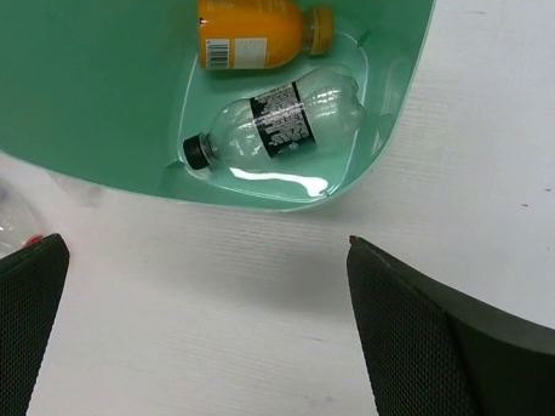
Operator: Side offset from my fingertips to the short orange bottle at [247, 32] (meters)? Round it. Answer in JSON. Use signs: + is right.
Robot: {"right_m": 0.02}
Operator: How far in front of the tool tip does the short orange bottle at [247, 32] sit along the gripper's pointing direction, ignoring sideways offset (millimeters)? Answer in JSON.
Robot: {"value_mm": 267}
